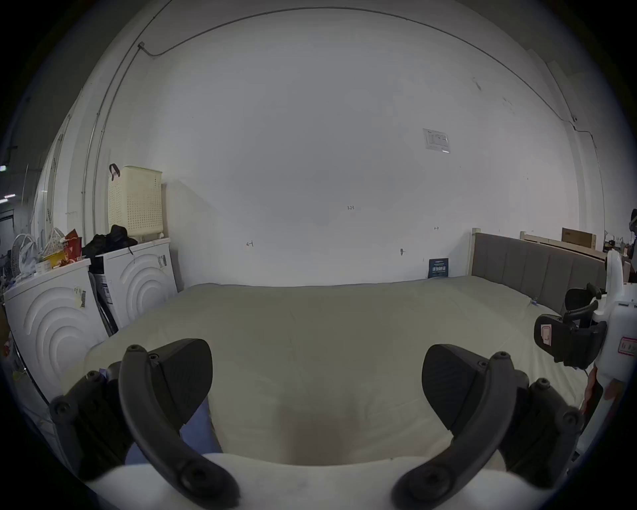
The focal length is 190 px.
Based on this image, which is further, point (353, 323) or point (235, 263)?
point (235, 263)

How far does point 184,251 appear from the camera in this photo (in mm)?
1159

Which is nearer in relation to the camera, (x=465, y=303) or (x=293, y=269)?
(x=465, y=303)

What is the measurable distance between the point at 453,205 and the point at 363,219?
699 millimetres

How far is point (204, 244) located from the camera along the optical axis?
3.779 feet

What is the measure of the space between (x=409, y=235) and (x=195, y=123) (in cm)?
174.2

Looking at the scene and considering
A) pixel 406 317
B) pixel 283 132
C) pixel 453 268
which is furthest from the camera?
pixel 453 268

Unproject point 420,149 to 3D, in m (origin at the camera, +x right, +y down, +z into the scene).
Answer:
(0.686, -0.722, 1.022)

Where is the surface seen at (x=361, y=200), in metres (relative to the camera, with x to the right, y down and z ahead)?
(0.258, -0.336, 1.098)

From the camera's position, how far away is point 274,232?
113.6 centimetres

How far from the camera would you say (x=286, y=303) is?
0.89m

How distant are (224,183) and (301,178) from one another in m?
0.51

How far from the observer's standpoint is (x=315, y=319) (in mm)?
726

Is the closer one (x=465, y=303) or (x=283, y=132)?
(x=465, y=303)

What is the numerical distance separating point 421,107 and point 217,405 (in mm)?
1843

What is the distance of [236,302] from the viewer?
88.6cm

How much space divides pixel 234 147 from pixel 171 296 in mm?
1093

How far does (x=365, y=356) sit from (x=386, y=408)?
0.19 meters

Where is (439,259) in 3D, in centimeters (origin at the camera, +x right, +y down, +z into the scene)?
(84.9, 2.3, 116.0)

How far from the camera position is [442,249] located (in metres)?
1.15

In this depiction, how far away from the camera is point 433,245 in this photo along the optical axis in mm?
1145

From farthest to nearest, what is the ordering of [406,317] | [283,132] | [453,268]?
[453,268]
[283,132]
[406,317]

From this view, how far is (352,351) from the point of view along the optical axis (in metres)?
0.52
